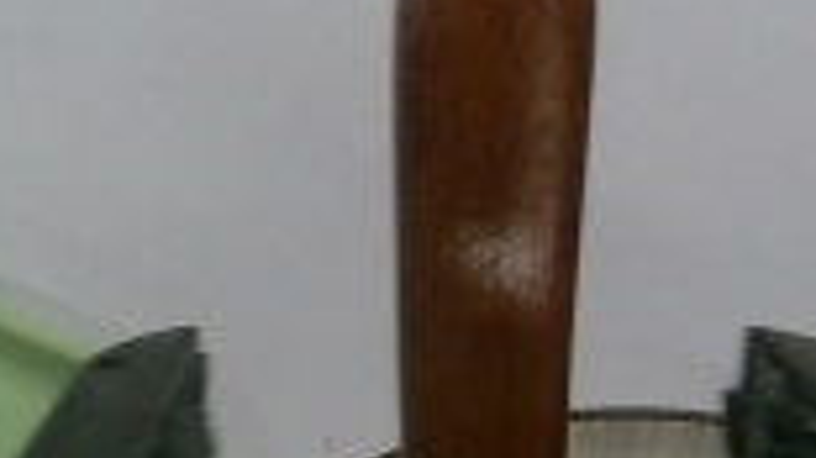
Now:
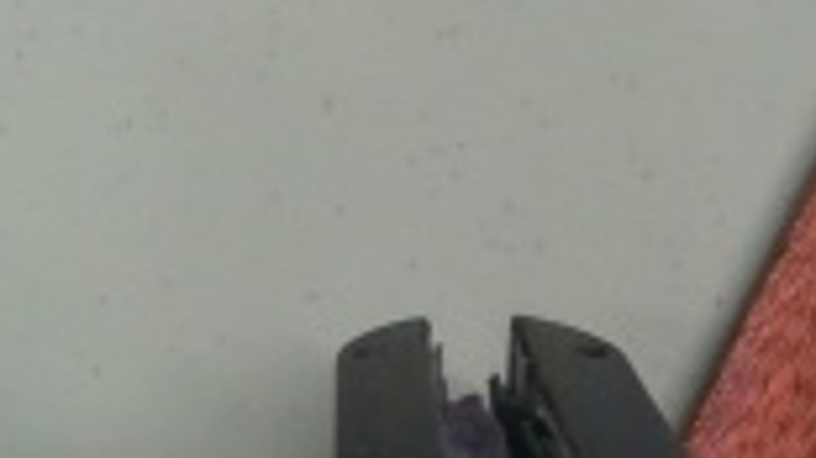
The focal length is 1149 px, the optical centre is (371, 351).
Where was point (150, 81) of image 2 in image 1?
out of view
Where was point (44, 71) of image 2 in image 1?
out of view
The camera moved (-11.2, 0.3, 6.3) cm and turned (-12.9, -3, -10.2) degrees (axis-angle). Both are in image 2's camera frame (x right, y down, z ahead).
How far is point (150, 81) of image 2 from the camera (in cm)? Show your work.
Match in image 1: out of view, so can't triangulate
Estimated depth ≈ 12.9 cm
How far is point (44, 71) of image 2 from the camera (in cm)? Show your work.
Match in image 1: out of view, so can't triangulate
Estimated depth ≈ 12.9 cm
